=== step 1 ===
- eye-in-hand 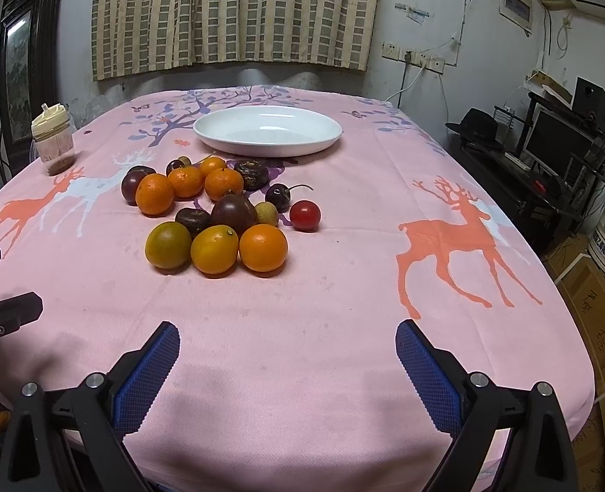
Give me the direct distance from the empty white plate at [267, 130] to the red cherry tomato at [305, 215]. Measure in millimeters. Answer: Best guess: 308 mm.
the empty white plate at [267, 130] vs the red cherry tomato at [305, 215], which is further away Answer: The empty white plate is more distant.
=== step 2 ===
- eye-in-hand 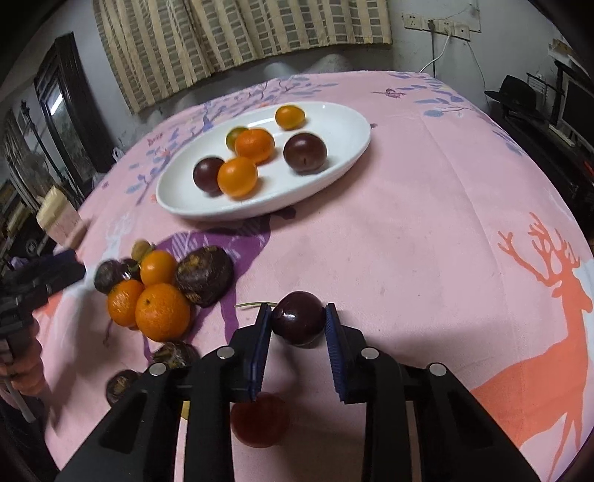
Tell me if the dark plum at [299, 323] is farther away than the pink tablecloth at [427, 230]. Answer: No.
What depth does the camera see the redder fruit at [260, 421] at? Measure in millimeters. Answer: The camera is 82 mm from the redder fruit at [260, 421].
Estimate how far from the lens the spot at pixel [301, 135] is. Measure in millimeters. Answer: 192 mm from the camera.
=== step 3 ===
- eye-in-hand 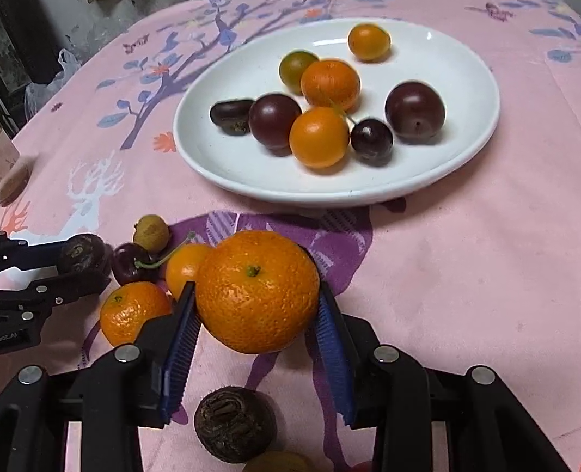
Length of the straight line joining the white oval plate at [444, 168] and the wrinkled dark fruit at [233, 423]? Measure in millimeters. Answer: 156 mm
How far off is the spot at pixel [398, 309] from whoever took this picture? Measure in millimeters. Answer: I'd say 158 mm.
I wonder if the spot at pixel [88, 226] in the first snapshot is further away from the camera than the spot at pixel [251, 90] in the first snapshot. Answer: No.
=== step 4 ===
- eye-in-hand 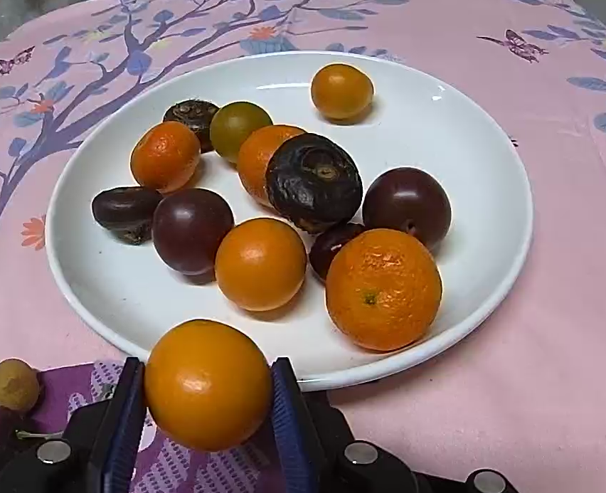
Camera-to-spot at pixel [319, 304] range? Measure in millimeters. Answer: It's roughly 192 mm from the lens.
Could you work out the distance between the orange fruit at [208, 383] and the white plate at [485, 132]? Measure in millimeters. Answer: Approximately 212 mm.
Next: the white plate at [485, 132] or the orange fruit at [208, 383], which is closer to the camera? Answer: It's the orange fruit.
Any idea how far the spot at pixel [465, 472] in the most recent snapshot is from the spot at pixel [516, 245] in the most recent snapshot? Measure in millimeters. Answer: approx 95 mm
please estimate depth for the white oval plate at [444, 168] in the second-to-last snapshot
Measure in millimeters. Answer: It's roughly 157 mm from the lens.
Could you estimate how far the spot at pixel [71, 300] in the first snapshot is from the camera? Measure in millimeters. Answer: Maybe 160 mm.
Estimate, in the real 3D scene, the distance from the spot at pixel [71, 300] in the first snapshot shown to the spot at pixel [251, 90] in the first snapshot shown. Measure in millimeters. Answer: approx 785 mm
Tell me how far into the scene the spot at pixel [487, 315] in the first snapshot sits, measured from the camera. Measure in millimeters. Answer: The camera is 191 mm from the spot at pixel [487, 315] in the first snapshot.
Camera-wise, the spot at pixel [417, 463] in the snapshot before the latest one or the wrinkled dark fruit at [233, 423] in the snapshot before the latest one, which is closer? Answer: Closer: the spot at pixel [417, 463] in the snapshot before the latest one
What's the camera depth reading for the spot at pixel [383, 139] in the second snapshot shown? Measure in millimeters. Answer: The spot at pixel [383, 139] in the second snapshot shown sits about 231 mm away.
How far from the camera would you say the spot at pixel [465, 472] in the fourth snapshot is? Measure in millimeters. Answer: Roughly 143 mm from the viewpoint.
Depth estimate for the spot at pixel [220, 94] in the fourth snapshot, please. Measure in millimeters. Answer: Somewhere near 301 mm.
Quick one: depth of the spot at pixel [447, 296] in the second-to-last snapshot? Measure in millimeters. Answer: About 155 mm.
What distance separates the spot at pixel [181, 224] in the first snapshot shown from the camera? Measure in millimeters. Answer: The camera is 205 mm from the spot at pixel [181, 224] in the first snapshot shown.
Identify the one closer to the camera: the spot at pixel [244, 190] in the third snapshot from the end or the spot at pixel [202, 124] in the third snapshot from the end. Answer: The spot at pixel [244, 190] in the third snapshot from the end, I think.
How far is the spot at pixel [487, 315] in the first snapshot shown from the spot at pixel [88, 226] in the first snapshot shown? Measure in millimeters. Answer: Somewhere around 417 mm.
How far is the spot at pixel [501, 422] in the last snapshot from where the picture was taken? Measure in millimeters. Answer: 154 mm, roughly.
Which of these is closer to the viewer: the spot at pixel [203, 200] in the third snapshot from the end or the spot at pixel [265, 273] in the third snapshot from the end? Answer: It looks like the spot at pixel [265, 273] in the third snapshot from the end is nearer.
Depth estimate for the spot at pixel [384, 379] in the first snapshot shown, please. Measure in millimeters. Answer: Around 148 mm.
